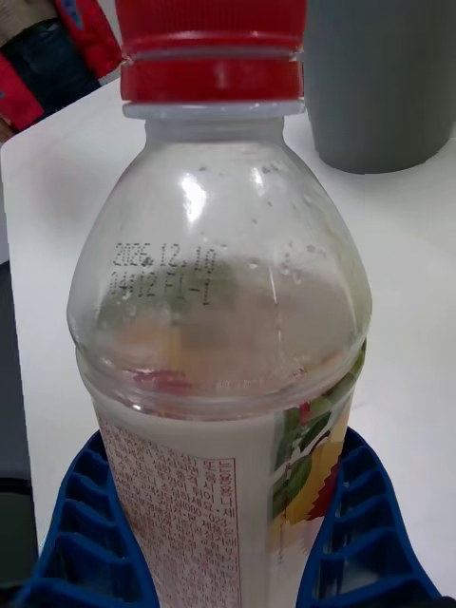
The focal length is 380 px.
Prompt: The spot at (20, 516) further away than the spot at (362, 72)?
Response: Yes

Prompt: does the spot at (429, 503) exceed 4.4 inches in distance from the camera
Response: Yes

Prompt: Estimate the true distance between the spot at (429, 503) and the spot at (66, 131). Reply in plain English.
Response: Roughly 31.8 inches.

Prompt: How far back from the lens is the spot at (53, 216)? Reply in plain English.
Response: Roughly 21.9 inches.

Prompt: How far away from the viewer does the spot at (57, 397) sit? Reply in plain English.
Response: 14.3 inches, roughly.

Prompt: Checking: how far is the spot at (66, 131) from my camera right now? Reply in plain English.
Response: About 28.5 inches.

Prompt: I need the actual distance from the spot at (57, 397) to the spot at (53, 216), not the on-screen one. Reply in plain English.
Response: I get 12.3 inches.

